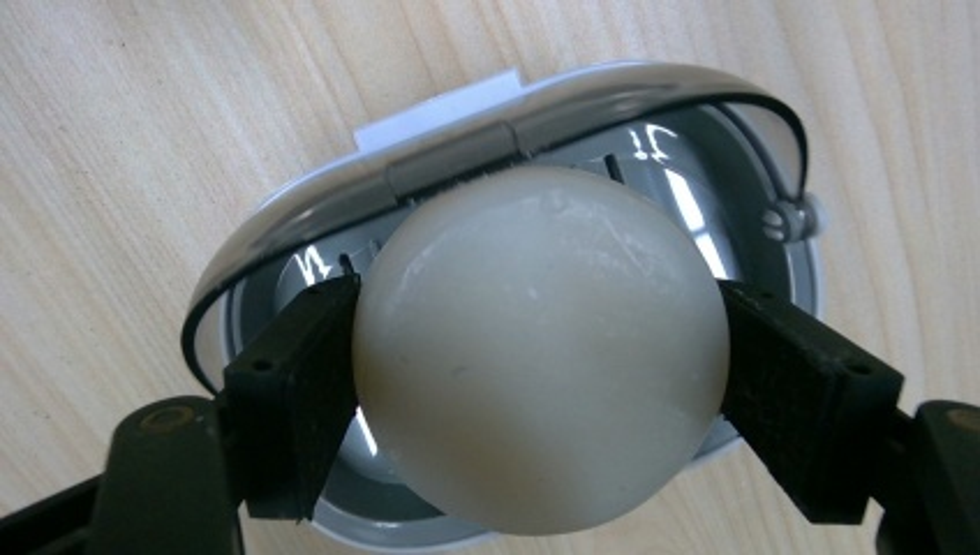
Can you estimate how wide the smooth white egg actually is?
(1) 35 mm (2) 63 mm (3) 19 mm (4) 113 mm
(2)
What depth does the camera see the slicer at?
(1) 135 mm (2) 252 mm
(1)
